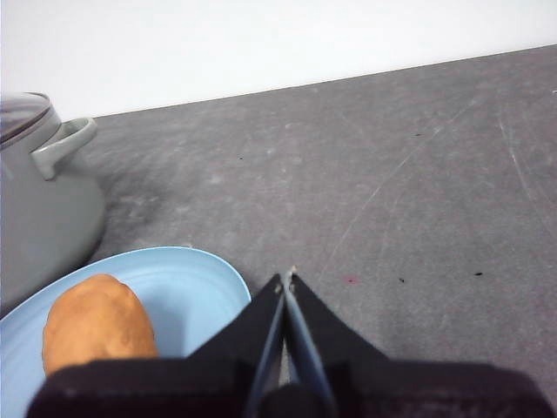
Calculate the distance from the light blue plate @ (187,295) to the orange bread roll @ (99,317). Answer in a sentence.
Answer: I'd say 86 mm.
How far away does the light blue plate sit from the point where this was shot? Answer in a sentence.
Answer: It's roughly 308 mm from the lens.
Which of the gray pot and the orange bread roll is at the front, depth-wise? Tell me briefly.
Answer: The orange bread roll, by the look of it.
